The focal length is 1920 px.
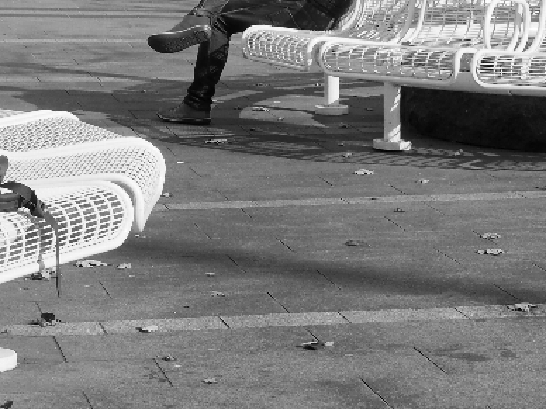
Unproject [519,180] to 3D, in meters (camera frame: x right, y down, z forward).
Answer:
(1.02, -0.10, 8.09)

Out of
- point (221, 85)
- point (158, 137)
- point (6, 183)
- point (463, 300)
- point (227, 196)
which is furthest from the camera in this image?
point (221, 85)

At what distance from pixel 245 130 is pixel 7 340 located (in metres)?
4.21

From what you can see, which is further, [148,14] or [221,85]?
[148,14]

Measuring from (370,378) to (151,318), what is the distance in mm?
884

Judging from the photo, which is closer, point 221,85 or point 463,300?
point 463,300

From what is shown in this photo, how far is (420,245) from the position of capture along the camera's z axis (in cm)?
675

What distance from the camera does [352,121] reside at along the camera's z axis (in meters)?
9.78

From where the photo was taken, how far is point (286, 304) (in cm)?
587

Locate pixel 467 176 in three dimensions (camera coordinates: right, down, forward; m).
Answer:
(0.82, -0.12, 8.21)

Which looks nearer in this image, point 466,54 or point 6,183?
point 6,183

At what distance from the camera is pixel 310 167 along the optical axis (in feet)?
27.6

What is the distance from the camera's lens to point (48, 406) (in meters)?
4.80

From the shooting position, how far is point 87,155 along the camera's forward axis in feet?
18.4

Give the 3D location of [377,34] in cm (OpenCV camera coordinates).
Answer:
(52, -85, 958)

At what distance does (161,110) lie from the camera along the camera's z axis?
9864 mm

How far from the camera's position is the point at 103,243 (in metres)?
5.02

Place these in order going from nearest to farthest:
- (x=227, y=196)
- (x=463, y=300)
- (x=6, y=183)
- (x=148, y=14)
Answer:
(x=6, y=183), (x=463, y=300), (x=227, y=196), (x=148, y=14)

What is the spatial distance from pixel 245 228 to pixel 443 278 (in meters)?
1.06

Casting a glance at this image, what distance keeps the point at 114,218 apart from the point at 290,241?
5.95 ft

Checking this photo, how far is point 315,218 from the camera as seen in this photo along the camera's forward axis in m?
7.24

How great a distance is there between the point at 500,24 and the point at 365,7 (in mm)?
674

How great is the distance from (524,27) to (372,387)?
4.42 m
